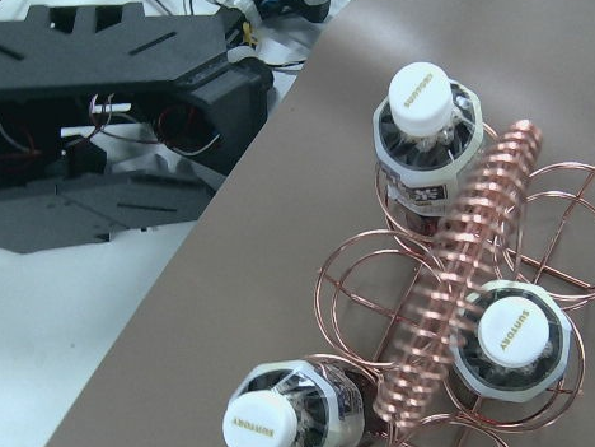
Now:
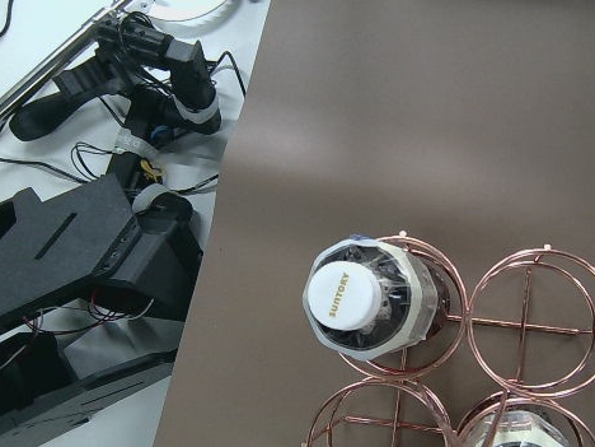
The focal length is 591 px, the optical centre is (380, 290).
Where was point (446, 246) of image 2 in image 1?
hidden
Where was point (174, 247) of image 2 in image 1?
[251, 95]
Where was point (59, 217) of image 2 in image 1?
[159, 31]
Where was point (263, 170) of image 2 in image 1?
[356, 52]
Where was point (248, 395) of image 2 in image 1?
[271, 245]
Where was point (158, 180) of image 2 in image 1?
[252, 46]
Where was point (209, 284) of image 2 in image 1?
[271, 136]
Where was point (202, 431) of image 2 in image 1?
[218, 262]
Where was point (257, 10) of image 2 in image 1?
out of view
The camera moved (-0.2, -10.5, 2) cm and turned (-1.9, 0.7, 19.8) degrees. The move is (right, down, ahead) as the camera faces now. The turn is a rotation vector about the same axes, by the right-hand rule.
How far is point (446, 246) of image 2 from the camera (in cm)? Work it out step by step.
Match in image 1: hidden, so can't triangulate
Depth ≈ 46.6 cm
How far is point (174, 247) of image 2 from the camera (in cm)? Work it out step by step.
Match in image 1: (251, 95)
Lens distortion: small
Corrected for the turn = (251, 95) rotated by (1.9, -0.7, -19.8) degrees = (180, 130)
Shift in y = 130 - 247 = -117 px
Pixels from centre = 130 - 290 = -160 px
Depth = (focal length × move down - pixels from centre × move ahead) / shift = (591 × (-10.5) - (-160) × 2) / (-117) = (-6205.5 - (-320)) / (-117) = -5885.5 / (-117) = 50.3 cm
